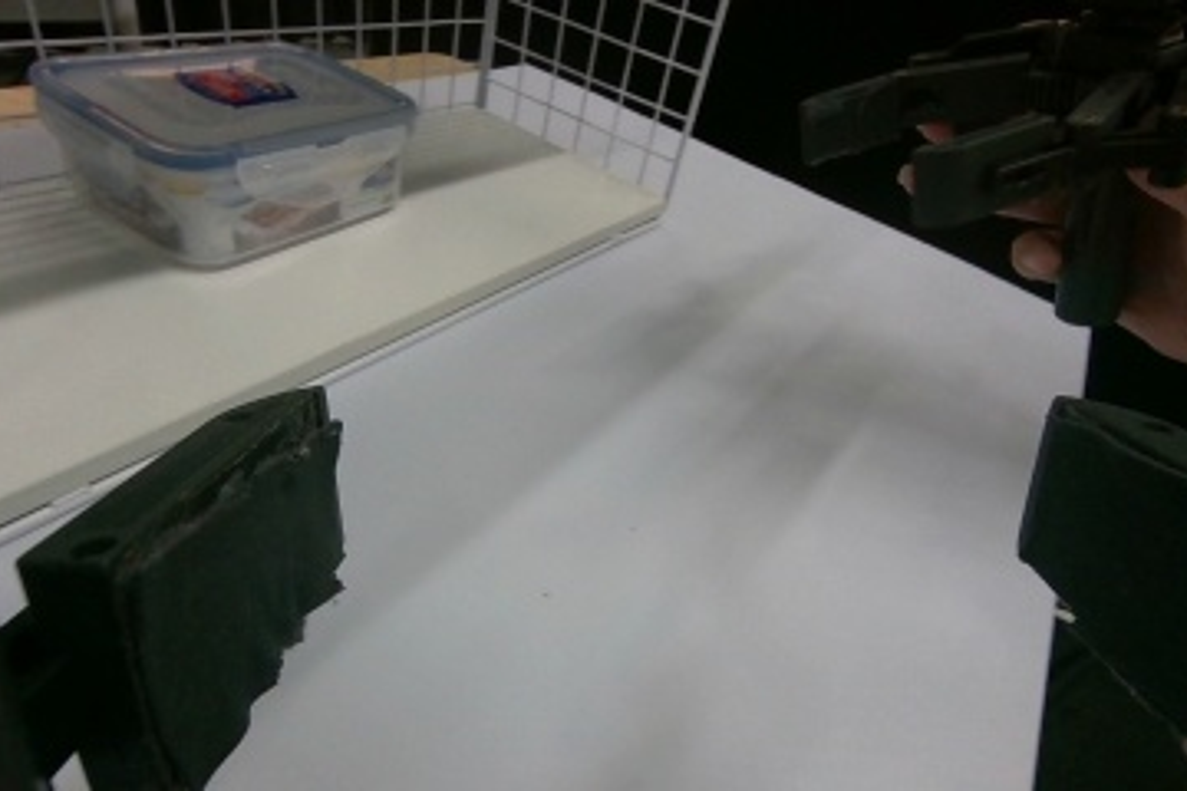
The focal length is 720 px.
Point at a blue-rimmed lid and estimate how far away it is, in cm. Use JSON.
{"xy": [225, 149], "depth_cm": 24.7}
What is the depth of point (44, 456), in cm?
19.4
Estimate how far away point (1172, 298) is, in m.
0.270
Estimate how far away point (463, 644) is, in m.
0.197
